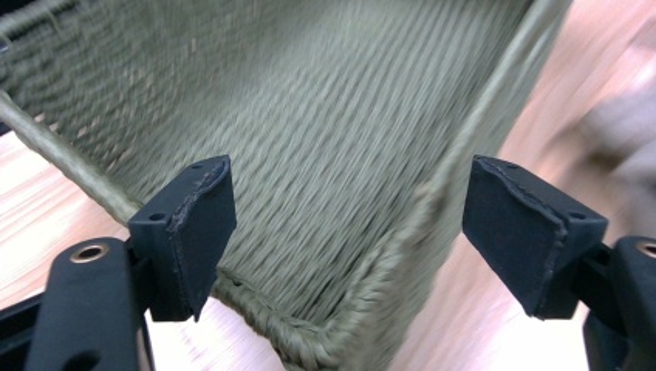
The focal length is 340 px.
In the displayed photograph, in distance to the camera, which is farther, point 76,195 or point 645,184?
point 76,195

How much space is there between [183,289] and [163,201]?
21 mm

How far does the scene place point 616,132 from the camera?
0.822 feet

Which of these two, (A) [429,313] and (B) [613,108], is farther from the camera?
(B) [613,108]

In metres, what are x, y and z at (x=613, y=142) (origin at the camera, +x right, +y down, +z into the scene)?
(0.210, -0.032, 0.246)

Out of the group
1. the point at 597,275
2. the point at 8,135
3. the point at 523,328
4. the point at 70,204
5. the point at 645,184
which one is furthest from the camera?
the point at 8,135

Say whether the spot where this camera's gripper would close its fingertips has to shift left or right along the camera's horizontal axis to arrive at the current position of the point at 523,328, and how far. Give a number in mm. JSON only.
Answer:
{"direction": "right", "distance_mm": 97}

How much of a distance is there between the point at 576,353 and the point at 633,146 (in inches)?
6.45

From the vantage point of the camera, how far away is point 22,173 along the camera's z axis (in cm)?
29.1

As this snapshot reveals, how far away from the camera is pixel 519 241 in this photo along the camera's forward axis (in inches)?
3.21

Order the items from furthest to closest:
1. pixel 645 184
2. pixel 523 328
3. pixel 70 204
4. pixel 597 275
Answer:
pixel 70 204
pixel 645 184
pixel 523 328
pixel 597 275

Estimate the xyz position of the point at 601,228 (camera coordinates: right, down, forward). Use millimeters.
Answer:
(56, 9, 69)

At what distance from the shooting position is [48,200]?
10.68 inches

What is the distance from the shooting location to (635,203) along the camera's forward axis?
0.218 m

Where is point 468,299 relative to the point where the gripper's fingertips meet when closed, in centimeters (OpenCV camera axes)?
(7.1, 6.4, 8.3)

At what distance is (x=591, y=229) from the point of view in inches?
2.70

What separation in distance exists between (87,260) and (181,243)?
1.8 cm

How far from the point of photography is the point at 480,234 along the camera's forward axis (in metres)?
0.098

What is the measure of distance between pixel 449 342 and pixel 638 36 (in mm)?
343

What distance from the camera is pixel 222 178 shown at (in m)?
0.095

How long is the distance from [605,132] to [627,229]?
8.4 cm

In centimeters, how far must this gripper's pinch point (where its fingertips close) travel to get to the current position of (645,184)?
23.1

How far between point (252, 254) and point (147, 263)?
0.496 ft

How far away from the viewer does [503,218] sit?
0.287ft

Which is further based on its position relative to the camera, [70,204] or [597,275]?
[70,204]

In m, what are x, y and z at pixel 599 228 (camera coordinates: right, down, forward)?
(0.056, 0.009, 0.069)

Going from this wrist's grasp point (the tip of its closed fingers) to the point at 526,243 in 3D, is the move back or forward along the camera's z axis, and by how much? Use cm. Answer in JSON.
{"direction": "back", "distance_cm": 3.2}
